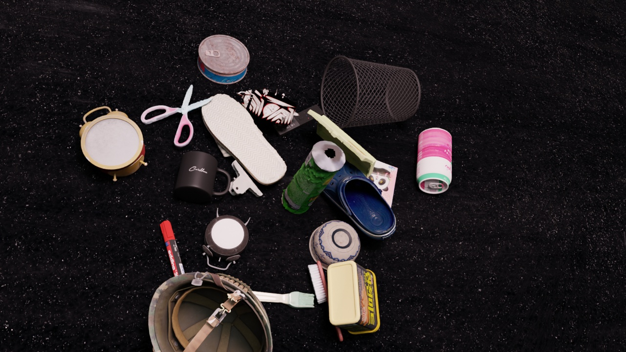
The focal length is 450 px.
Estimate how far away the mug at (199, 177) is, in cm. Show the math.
Edges: (176, 179), (231, 179)
True span across the line of sight ~ 12.0 cm
Span in pixels = 231 - 176 = 55 px
Depth = focal length * true span / span in pixels = 450 * 12.0 / 55 = 98.2 cm
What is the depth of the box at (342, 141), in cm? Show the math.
Edges: (307, 113), (372, 170)
True span across the line of sight ~ 20.9 cm
Span in pixels = sqrt((372 - 307)**2 + (170 - 113)**2) = 86 px
Depth = focal length * true span / span in pixels = 450 * 20.9 / 86 = 109.4 cm
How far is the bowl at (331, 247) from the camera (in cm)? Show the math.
Edges: (308, 244), (360, 244)
True span across the line of sight ~ 11.6 cm
Span in pixels = 360 - 308 = 52 px
Depth = focal length * true span / span in pixels = 450 * 11.6 / 52 = 100.4 cm
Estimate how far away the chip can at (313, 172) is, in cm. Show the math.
Edges: (336, 144), (291, 213)
True span across the line of sight ~ 17.6 cm
Span in pixels = sqrt((336 - 291)**2 + (213 - 144)**2) = 82 px
Depth = focal length * true span / span in pixels = 450 * 17.6 / 82 = 96.6 cm
